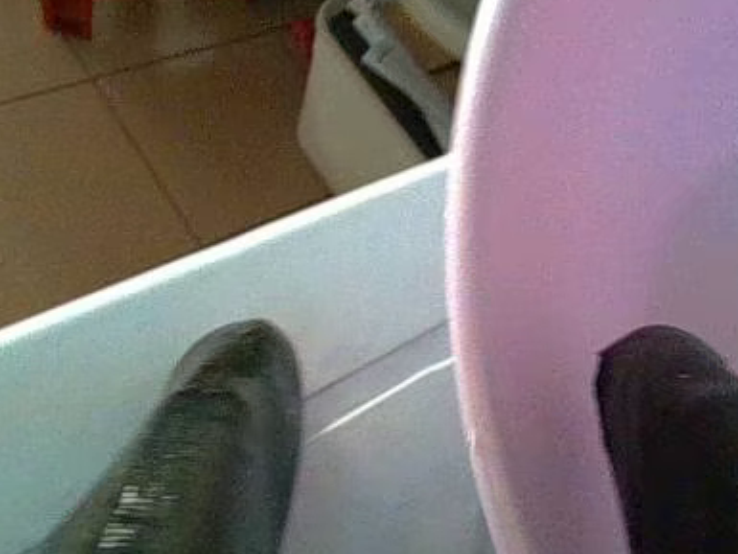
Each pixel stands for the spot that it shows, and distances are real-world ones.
Q1. Can you estimate how far the spot at pixel [60, 96] is from the spot at pixel [411, 140]?
A1. around 475 millimeters

Q2. Say how much deeper the spot at pixel [142, 154] sits than the spot at pixel [631, 382].
A2. around 938 millimeters

Q3. Who is nearer to the camera, the spot at pixel [411, 140] or the spot at pixel [60, 96]?
A3. the spot at pixel [411, 140]

Q4. Which is closest to the camera between the spot at pixel [733, 144] and the spot at pixel [357, 0]?
A4. the spot at pixel [733, 144]

Q5. Please determine how far apart the spot at pixel [142, 154] and the spot at pixel [357, 0] are.
A5. around 340 millimeters

Q6. Determine the distance from the spot at pixel [631, 382] to the spot at pixel [345, 52].
A6. around 870 millimeters

Q7. Please report the distance between the lens and the spot at pixel [345, 52].
A7. around 909 millimeters

